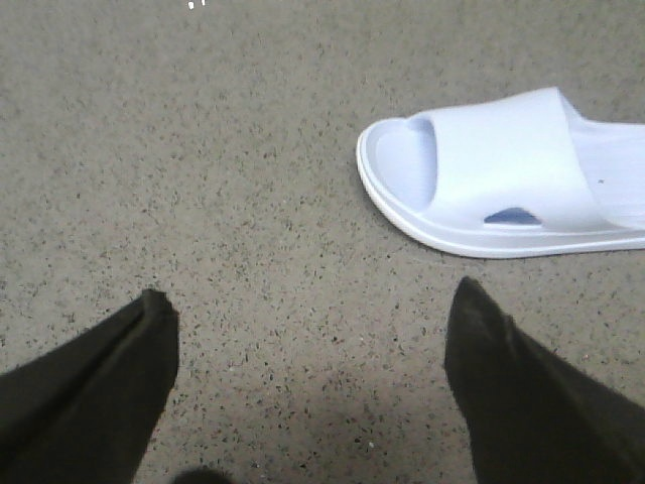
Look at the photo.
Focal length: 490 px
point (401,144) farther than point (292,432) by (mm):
81
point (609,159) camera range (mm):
324
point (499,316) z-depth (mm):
97
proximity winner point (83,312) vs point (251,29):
point (83,312)
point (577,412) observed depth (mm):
72
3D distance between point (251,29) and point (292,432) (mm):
334
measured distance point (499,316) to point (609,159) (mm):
279
